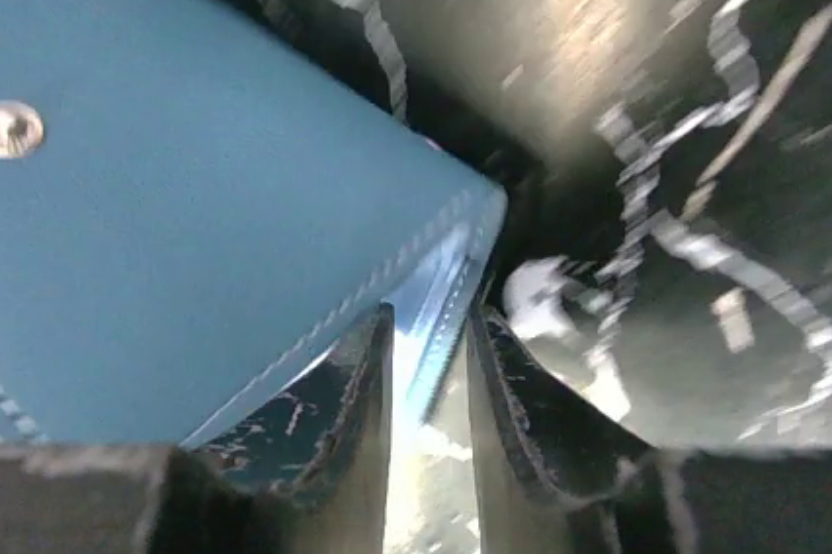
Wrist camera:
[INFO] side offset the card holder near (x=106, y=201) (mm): left: 50
